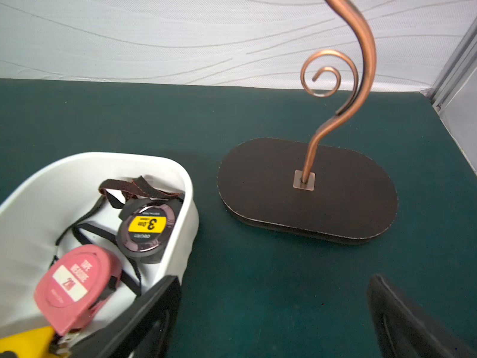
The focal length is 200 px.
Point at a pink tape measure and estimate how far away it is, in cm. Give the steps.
Location: (76, 287)
Opposite edges: (51, 265), (101, 306)
Apparent size = √((101 - 51)² + (306 - 265)²) = 65 px
Physical size ≈ 6.0 cm
Depth = focal length · physical size / apparent size = 200 · 6.0 / 65 = 18.5 cm
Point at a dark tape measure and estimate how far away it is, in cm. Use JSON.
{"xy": [147, 215], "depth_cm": 21.3}
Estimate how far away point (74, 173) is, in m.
0.229
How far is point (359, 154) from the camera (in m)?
0.292
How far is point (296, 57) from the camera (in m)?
0.369
